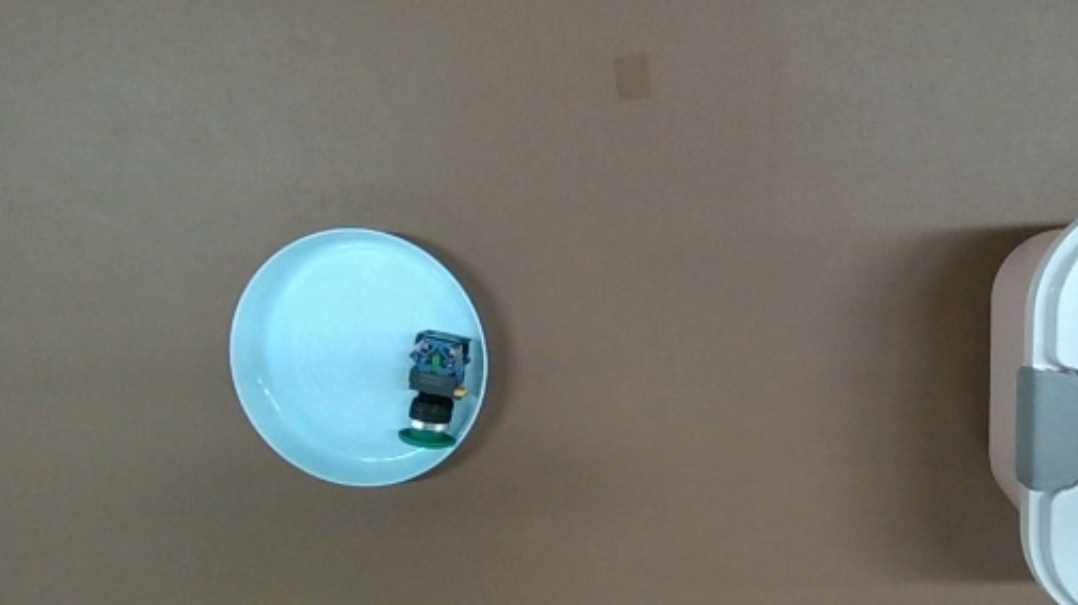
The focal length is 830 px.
**Question:** 30 centimetres of clearance, enough for the light blue plate?
a: No b: Yes
**Answer:** b

**Question:** How far away from the viewer does the light blue plate sit?
a: 59.6 centimetres b: 94.9 centimetres
**Answer:** a

